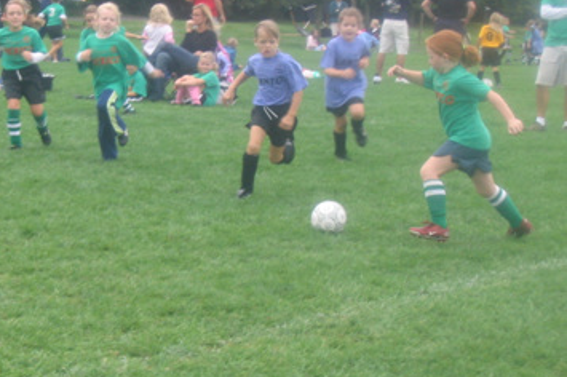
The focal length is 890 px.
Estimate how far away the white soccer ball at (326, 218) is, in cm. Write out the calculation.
Edge pixels: (310, 216), (347, 216)
True size ≈ 26.4 cm
Size in pixels = 347 - 310 = 37 px
Depth = focal length × true size / size in pixels = 890 × 26.4 / 37 = 635.0 cm
